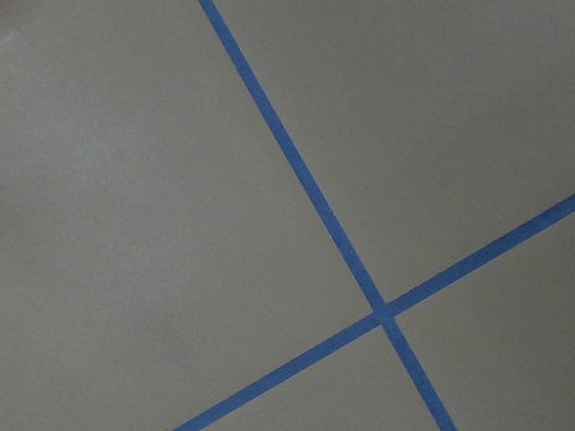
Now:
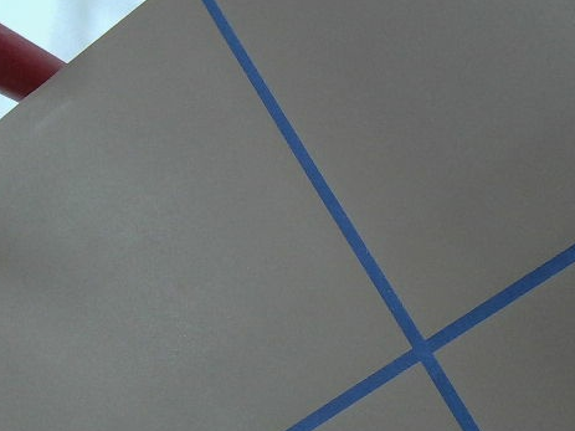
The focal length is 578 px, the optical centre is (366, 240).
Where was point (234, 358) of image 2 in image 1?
[190, 315]
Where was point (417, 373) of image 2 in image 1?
[377, 337]
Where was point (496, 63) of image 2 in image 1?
[474, 14]
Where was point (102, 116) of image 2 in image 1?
[50, 51]
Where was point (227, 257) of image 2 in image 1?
[184, 211]
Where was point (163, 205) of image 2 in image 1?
[116, 152]
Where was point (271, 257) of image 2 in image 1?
[230, 212]
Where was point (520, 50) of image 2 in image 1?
[501, 0]
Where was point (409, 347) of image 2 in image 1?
[369, 310]
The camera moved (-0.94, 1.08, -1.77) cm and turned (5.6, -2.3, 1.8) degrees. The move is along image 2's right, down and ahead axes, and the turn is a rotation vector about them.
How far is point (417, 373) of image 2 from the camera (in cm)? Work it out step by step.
In image 1: (377, 337)
Lens distortion: small
With the camera's turn undone = (377, 337) rotated by (-5.6, 2.3, -1.8) degrees = (405, 396)
Parallax in y = 396 - 373 = 23 px
Pixels from centre = 396 - 240 = 156 px
Depth = (focal length * move down - pixels from centre * move ahead) / parallax = (578 * 1.08 - 156 * (-1.77)) / 23 = (624.24 - (-276.12)) / 23 = 900.36 / 23 = 39.1 cm
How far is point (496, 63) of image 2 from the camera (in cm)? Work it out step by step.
In image 1: (474, 14)
Lens distortion: small
With the camera's turn undone = (474, 14) rotated by (-5.6, 2.3, -1.8) degrees = (488, 72)
Parallax in y = 72 - 63 = 9 px, too small to triangulate
Depth: about 42.2 cm
